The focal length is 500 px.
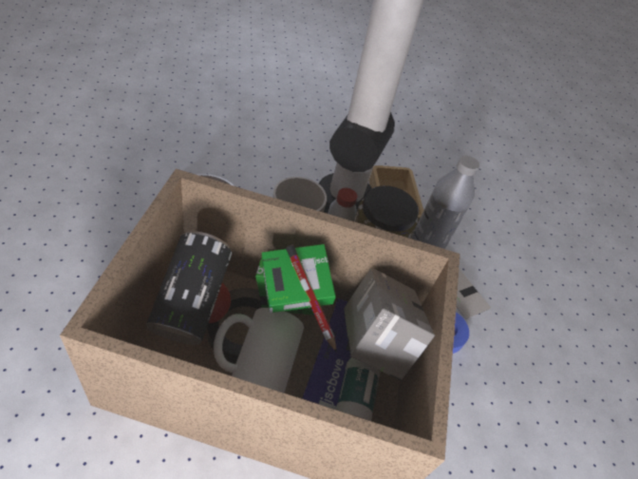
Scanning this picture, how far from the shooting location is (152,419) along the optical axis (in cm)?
58.0

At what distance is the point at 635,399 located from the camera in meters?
0.738

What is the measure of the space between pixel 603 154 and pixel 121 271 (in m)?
1.074

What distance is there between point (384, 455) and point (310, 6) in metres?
1.251

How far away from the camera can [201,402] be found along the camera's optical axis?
50.5 cm

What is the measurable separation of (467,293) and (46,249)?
65.3 centimetres

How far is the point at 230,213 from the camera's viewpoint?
2.173 ft

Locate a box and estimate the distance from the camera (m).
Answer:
[386, 324], 0.562 m

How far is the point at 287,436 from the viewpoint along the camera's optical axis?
0.514 m

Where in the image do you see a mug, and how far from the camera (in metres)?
(263, 348), 0.591 metres

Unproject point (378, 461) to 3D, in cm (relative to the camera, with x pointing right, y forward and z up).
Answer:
(5.9, 50.0, -22.1)

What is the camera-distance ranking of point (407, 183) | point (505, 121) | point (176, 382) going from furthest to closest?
point (505, 121) > point (407, 183) > point (176, 382)

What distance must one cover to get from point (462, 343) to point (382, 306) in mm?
228

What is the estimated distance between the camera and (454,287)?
59.5 cm

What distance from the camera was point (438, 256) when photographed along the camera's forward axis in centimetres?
62.5

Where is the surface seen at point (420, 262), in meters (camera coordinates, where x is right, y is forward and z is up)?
(0.129, 0.642, -0.030)

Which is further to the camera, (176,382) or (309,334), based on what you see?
(309,334)

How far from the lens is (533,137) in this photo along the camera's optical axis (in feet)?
3.756

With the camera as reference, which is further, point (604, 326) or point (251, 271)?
point (604, 326)

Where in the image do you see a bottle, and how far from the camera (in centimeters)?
[358, 390], 59.1 centimeters
